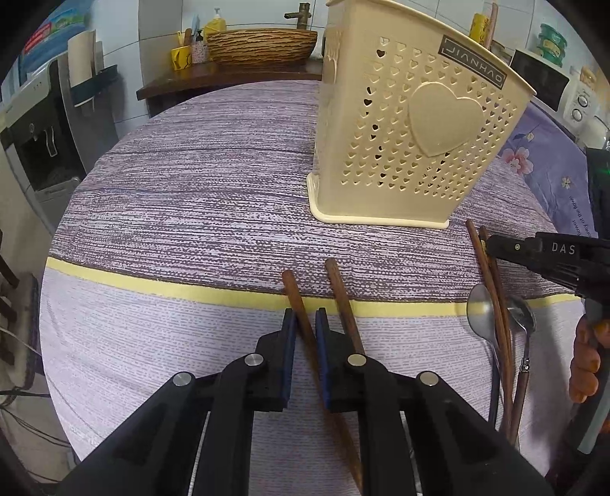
Q1. What's the straight distance from the holder at (412, 126) over to the desk at (190, 198)?
A1. 16.6 cm

Q2. Tell me if the holder at (412, 126) is farther away than the desk at (190, 198). True or false?
A2. false

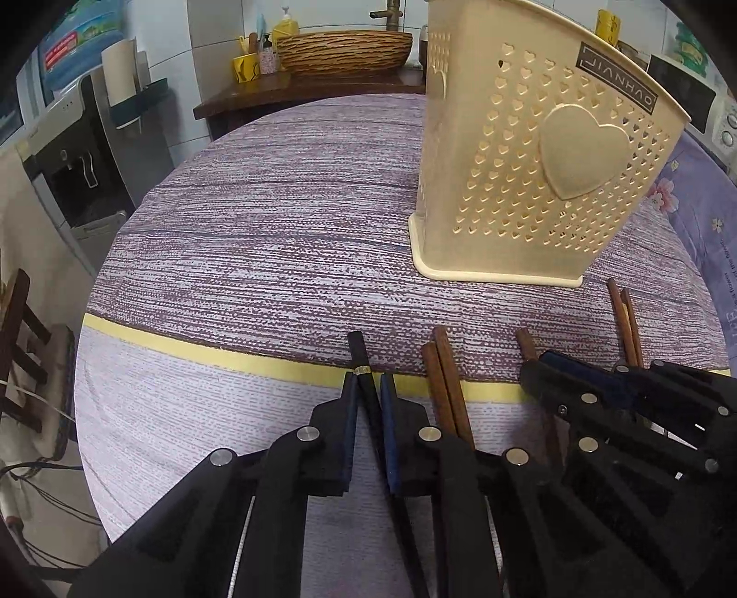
Q3. What's the straight distance from the single brown chopstick at (525, 343) over to the cream utensil holder at (530, 175)?
A3. 8.8 cm

Q4. Tell me if the tablecloth at (276, 230) is farther away than the black chopstick at (359, 357). True or false?
A4. true

